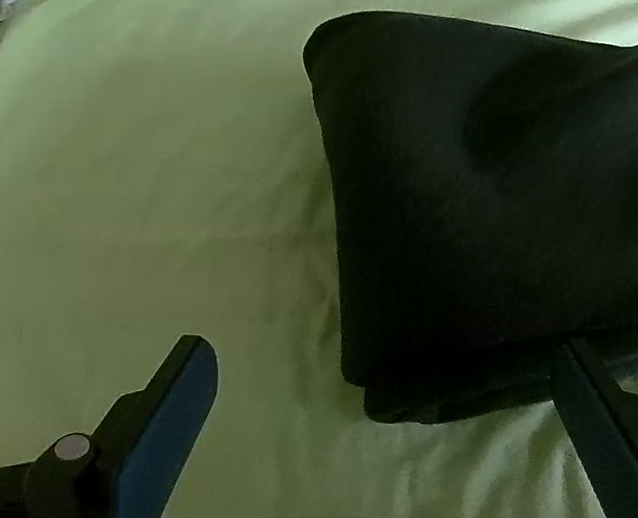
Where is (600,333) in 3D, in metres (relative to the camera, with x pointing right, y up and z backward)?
(0.087, -0.025, -0.142)

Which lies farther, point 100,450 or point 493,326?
point 493,326

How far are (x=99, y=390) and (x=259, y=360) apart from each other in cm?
6.9

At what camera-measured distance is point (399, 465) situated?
6.78 inches

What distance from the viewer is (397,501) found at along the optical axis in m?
0.166

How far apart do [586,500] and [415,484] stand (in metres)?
0.065

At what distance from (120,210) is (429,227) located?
0.489ft

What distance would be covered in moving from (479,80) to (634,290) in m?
0.094

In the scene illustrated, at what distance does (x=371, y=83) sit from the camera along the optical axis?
0.175 m

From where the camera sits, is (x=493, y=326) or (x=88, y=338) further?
(x=88, y=338)

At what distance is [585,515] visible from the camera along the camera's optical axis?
15.5cm

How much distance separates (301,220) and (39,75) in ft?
0.660

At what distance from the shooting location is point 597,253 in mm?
147

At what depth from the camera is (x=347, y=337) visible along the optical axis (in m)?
0.162

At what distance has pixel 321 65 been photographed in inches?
7.79

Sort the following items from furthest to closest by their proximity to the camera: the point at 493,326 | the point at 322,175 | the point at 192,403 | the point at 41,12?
the point at 41,12 → the point at 322,175 → the point at 493,326 → the point at 192,403

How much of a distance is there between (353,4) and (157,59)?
0.121 meters

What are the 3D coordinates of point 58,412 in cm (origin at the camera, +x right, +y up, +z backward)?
(-10.9, -6.5, -18.7)

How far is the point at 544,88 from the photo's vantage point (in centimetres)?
16.8

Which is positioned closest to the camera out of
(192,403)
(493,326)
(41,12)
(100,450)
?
(100,450)

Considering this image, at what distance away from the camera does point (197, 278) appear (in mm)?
211

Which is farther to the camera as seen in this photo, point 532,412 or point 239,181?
point 239,181

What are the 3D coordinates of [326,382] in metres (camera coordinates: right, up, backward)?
(0.002, -0.046, -0.188)
